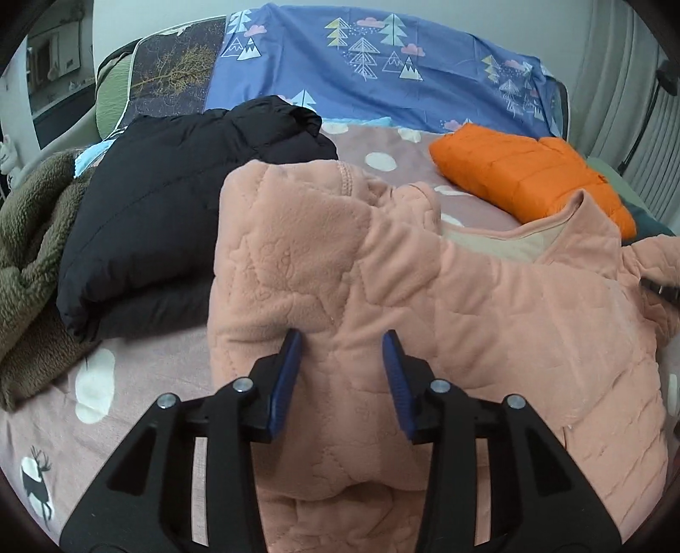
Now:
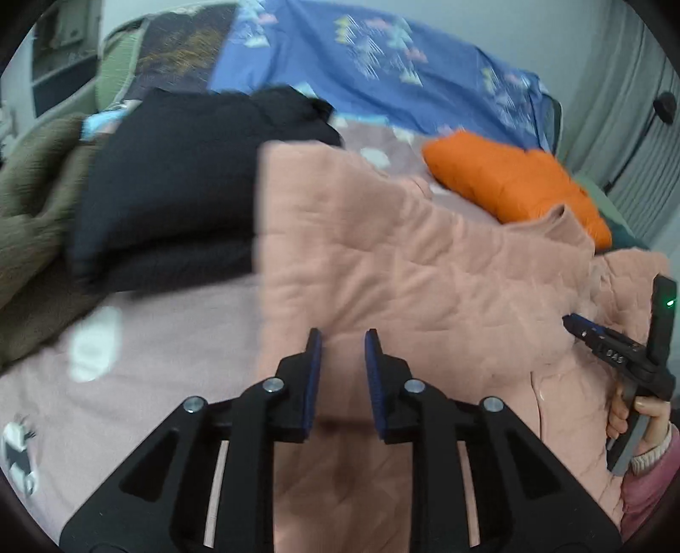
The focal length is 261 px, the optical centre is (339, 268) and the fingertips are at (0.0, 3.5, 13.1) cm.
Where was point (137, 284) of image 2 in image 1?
[130, 329]
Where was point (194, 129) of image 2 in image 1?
[172, 158]
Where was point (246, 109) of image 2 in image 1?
[225, 131]
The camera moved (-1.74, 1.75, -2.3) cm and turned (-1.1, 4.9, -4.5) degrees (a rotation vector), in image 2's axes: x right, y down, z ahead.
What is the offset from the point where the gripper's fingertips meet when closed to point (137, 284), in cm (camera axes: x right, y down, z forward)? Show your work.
In image 1: (130, 329)
Lens distortion: too large to triangulate
Depth ≈ 14.2 cm
Right of the camera ≈ -14.2 cm
Down from the camera ≈ 1.1 cm
From the fingertips = (right, down, depth) − fingertips = (-14.2, 1.1, 14.2) − (0.0, 3.5, 13.1) = (-14.2, -2.4, 1.1) cm
Between the fingers? no
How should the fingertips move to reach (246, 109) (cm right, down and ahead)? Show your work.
In image 1: (225, 131)
Lens distortion: noticeable, but triangulation still works here
Without the rotation = (225, 131) rotated by (1.1, -4.9, 4.5) degrees = (208, 109)
Disparity in x = 208 − 246 = -38 px
Pixels from centre = 208 − 339 = -131 px
Depth = (focal length × move right − pixels from centre × move ahead) / disparity = (261 × (-1.74) − (-131) × (-2.3)) / (-38) = (-454.14 − 301.3) / (-38) = -755.44 / (-38) = 19.9 cm
Right of the camera ≈ -8.7 cm
Down from the camera ≈ -14.8 cm
From the fingertips = (right, down, depth) − fingertips = (-8.7, -14.8, 19.9) − (0.0, 3.5, 13.1) = (-8.7, -18.3, 6.8) cm
Between the fingers? no
